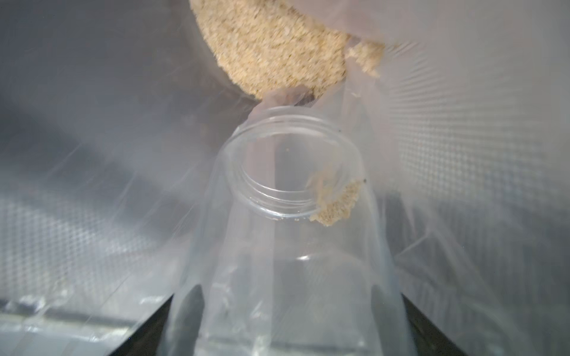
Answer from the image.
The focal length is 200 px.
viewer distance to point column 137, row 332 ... 2.7 in
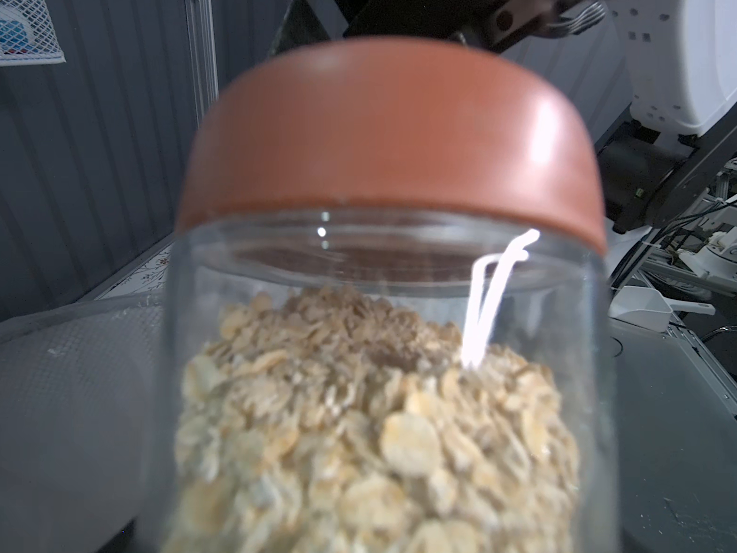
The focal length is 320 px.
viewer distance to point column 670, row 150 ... 11.6 in
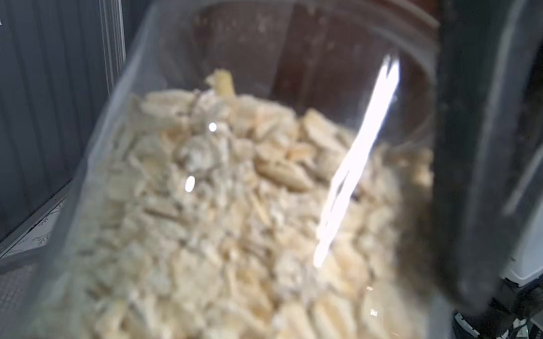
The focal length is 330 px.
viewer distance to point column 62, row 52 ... 23.2 in
